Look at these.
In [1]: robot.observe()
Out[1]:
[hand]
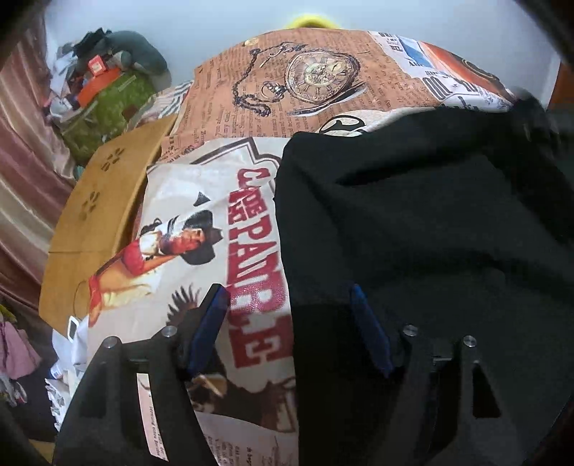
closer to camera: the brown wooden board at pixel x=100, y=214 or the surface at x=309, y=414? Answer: surface at x=309, y=414
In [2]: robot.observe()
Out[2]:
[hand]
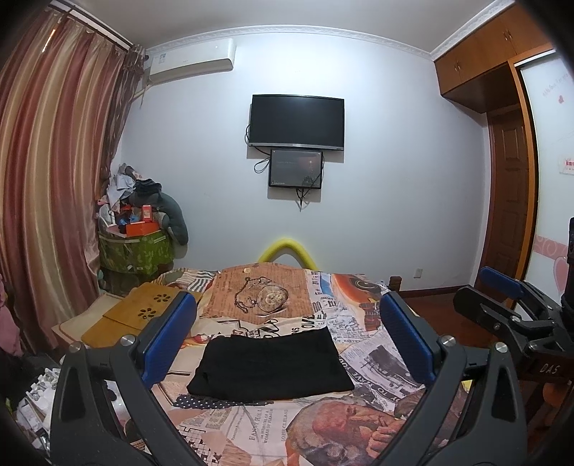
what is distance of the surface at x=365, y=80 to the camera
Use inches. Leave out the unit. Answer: 59.9
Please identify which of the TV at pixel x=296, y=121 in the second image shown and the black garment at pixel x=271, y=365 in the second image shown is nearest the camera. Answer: black garment
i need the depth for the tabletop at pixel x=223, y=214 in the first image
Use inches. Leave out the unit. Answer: 7.8
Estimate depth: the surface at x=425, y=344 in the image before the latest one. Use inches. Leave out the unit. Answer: 2.4
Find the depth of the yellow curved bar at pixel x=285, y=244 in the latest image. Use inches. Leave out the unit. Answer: 70.6
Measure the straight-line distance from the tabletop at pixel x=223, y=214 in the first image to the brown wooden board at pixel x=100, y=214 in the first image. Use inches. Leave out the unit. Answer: 12.2
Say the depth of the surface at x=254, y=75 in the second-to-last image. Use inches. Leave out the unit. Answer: 13.0
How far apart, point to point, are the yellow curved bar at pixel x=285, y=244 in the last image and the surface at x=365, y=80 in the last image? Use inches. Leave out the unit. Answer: 64.0
